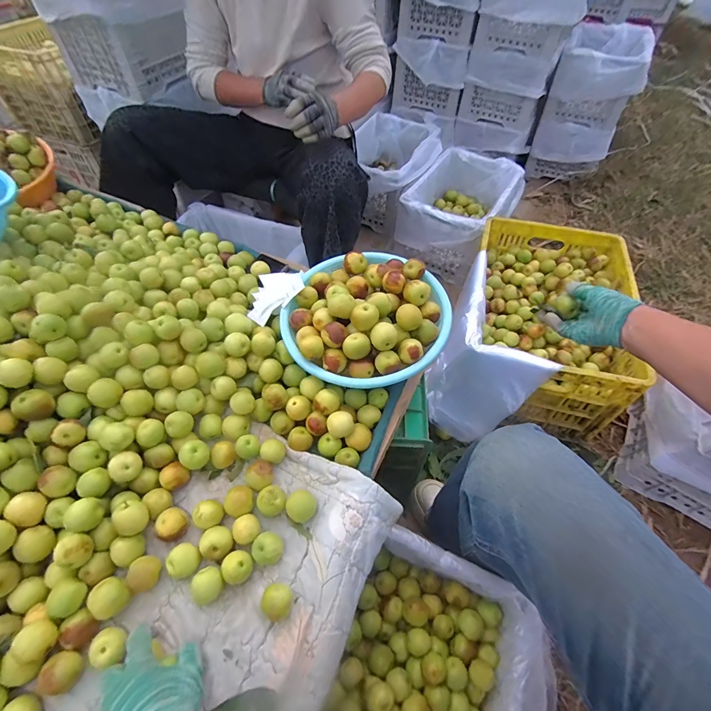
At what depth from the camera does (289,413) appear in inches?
21.44

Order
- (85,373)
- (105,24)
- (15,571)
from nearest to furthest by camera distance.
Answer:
(15,571) < (85,373) < (105,24)

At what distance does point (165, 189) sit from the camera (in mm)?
1079

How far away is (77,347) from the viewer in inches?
20.64

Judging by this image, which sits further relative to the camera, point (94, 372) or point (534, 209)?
point (534, 209)

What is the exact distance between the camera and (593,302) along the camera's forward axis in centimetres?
50.5

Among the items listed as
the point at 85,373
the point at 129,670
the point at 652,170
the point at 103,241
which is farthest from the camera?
the point at 652,170

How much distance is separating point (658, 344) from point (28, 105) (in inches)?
69.46

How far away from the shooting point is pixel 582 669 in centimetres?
36.5

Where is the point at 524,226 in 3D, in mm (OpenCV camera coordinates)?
(467, -356, 1031)

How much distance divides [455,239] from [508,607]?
0.934m

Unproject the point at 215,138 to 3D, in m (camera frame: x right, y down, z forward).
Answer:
(-0.385, -0.598, 1.027)

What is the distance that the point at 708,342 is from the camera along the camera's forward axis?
385 mm

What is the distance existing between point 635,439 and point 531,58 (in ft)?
4.178

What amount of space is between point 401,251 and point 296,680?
1.149 meters

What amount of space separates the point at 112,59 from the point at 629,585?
57.95 inches

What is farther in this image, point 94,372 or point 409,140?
point 409,140

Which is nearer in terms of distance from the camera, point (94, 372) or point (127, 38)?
point (94, 372)

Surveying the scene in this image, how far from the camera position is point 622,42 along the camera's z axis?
143.3 centimetres

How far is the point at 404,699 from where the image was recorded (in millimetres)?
508

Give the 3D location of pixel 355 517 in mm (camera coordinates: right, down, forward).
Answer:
(0, 205, 471)

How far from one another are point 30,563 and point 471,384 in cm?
75.7

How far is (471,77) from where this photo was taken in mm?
1375
